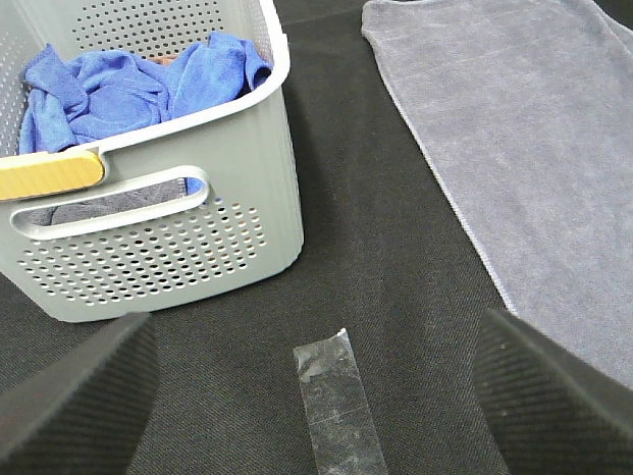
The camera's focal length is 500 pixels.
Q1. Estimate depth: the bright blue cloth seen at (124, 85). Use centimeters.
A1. Seen from the camera, the bright blue cloth seen at (124, 85) lies at a depth of 51.1 centimeters.

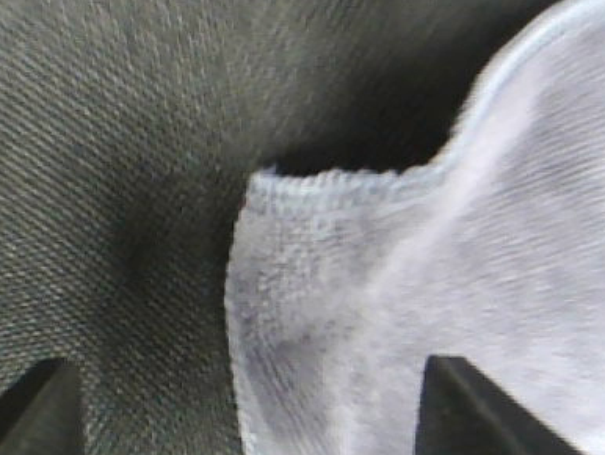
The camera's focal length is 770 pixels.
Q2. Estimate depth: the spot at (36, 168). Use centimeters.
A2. Seen from the camera, the spot at (36, 168) lies at a depth of 15.2 centimeters.

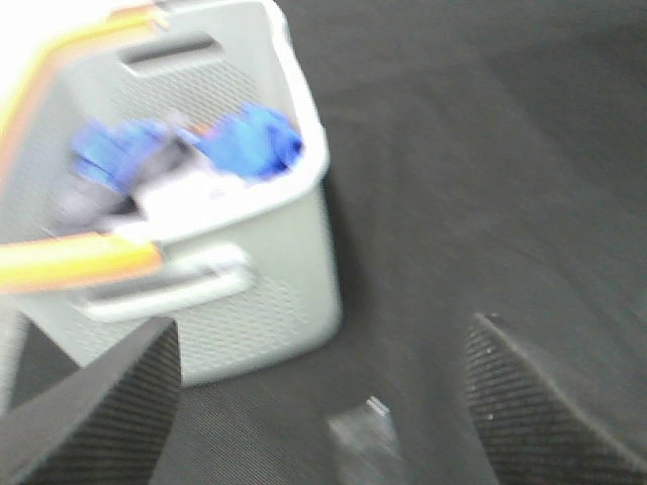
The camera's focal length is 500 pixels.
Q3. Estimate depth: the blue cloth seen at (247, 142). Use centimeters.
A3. Seen from the camera, the blue cloth seen at (247, 142) lies at a depth of 53.1 centimeters.

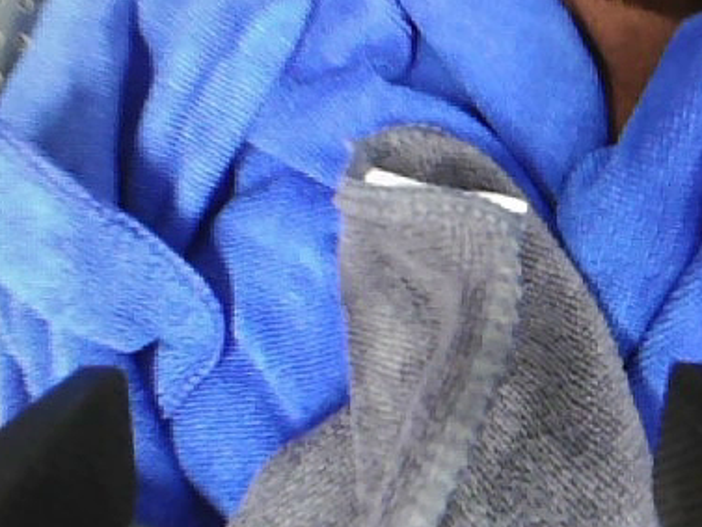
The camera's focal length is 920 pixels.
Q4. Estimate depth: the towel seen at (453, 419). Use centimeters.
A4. Seen from the camera, the towel seen at (453, 419) lies at a depth of 13.3 centimeters.

